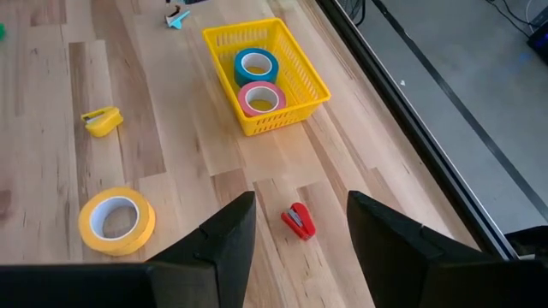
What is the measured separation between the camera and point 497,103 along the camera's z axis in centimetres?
180.3

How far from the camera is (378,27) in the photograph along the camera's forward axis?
2.01m

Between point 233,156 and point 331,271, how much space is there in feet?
0.55

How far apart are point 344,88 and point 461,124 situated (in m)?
1.59

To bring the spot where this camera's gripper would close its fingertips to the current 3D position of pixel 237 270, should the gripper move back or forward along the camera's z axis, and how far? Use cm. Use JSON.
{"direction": "back", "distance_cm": 3.3}

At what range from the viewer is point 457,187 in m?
0.34

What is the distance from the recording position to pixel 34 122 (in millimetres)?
312

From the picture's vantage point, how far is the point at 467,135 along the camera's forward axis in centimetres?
161.8

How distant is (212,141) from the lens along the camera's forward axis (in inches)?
13.31

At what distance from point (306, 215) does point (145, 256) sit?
16.5 cm

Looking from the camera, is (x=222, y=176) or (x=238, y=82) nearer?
(x=222, y=176)

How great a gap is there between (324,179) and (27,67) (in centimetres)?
39.7

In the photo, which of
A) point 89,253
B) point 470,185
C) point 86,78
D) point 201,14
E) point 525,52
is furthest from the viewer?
point 525,52

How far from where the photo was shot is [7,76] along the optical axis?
0.34 metres

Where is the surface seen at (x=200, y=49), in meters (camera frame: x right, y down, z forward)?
(-0.115, -0.156, 0.410)

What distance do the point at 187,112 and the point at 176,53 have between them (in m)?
0.11

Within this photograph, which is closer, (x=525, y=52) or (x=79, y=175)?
(x=79, y=175)

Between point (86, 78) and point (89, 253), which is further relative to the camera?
point (86, 78)

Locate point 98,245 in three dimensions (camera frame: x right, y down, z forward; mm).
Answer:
(-157, 79, 241)

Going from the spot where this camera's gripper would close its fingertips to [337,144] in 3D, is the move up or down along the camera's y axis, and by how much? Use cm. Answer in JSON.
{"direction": "up", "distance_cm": 3.2}

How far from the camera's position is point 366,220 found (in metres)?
0.09

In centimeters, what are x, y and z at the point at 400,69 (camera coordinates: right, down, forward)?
(79.9, -55.7, 181.2)

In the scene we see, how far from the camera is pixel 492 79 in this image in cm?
193.1

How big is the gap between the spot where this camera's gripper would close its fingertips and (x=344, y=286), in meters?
0.21

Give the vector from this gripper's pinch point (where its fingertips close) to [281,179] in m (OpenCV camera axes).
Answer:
(-0.007, 0.010, 0.219)

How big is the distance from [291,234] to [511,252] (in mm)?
253

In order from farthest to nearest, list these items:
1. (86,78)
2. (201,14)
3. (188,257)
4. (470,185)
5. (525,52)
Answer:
(525,52), (470,185), (201,14), (86,78), (188,257)
